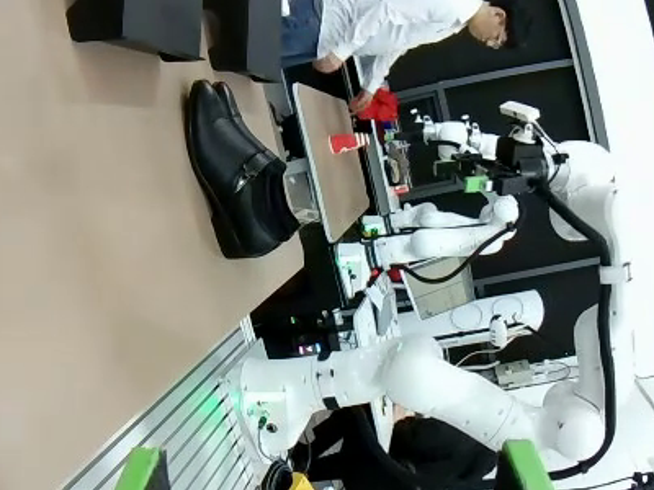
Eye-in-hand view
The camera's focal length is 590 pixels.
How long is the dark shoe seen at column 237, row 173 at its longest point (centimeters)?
about 26.2 centimeters

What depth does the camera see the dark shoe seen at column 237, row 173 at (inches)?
about 32.0 inches

